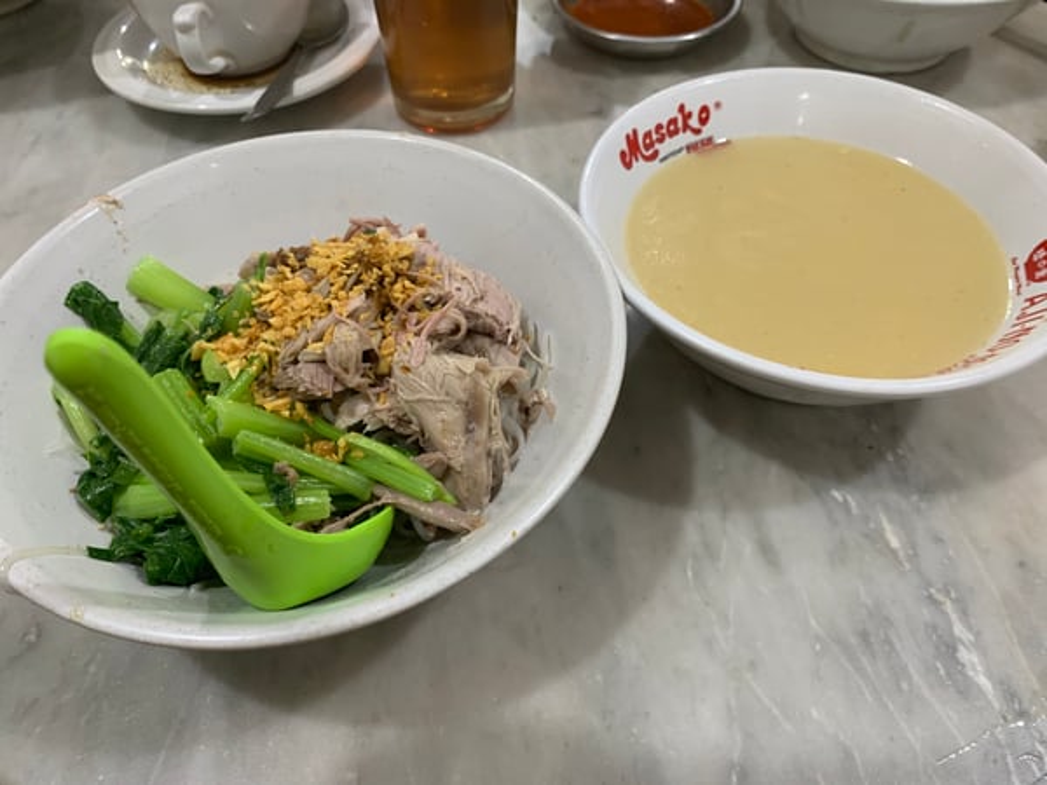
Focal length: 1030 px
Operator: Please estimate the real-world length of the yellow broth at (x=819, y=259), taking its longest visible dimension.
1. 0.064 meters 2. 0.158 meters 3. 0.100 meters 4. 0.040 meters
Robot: 2
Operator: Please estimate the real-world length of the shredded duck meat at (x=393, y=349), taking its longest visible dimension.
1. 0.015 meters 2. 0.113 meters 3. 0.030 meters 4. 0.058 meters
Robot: 2
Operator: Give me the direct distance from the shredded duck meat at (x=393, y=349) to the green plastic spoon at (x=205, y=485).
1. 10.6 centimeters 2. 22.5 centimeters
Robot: 1
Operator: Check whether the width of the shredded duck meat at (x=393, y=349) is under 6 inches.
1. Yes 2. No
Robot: 1
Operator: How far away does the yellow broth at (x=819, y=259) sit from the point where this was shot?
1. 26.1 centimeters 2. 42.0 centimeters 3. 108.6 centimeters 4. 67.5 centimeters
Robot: 2
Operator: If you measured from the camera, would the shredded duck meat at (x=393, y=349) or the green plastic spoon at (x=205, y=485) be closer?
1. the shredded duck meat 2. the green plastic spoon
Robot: 2
